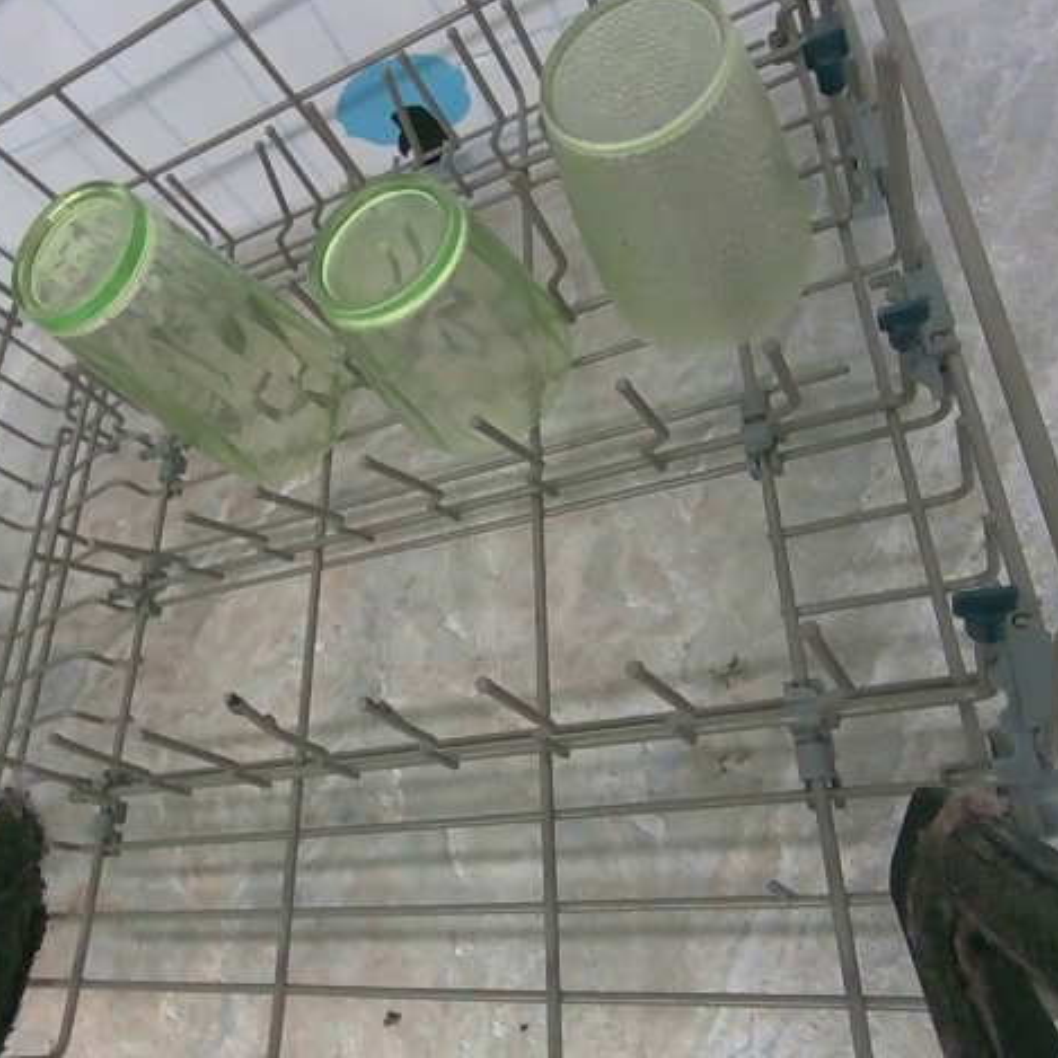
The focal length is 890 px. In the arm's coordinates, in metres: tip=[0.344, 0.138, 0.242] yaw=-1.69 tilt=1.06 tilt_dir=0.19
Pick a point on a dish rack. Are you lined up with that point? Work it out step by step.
Dish rack: at (204, 797)
Where the gripper would land if it went straight down: (828, 959)
Offset right in the picture ≈ -0.267 m
Offset up in the picture ≈ 0.077 m
Picture right, in the arm's axes = (cos(yaw), sin(yaw)) = (cos(-1.69), sin(-1.69)) = (-0.119, -0.993)
Picture up, in the arm's axes = (-sin(yaw), cos(yaw)) = (0.993, -0.119)
Move = offset right * picture right + offset up * picture up = -0.267 * (-0.119, -0.993) + 0.077 * (0.993, -0.119) = (0.108, 0.256) m
New position = tip + move = (0.344, 0.138) + (0.108, 0.256) = (0.452, 0.394) m
Distance to move = sqrt(0.108^2 + 0.256^2) = 0.278 m
Lined up (within 0.02 m)? 0.278 >= 0.02, so no
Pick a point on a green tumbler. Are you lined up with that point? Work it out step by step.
Green tumbler: at (159, 314)
Where the gripper would land if it went straight down: (828, 959)
Offset right in the picture ≈ -0.167 m
Offset up in the picture ≈ 0.211 m
Picture right, in the arm's axes = (cos(yaw), sin(yaw)) = (cos(-1.69), sin(-1.69)) = (-0.119, -0.993)
Picture up, in the arm's axes = (-sin(yaw), cos(yaw)) = (0.993, -0.119)
Move = offset right * picture right + offset up * picture up = -0.167 * (-0.119, -0.993) + 0.211 * (0.993, -0.119) = (0.229, 0.141) m
New position = tip + move = (0.344, 0.138) + (0.229, 0.141) = (0.573, 0.279) m
Distance to move = sqrt(0.229^2 + 0.141^2) = 0.269 m
Lined up (within 0.02 m)? 0.269 >= 0.02, so no
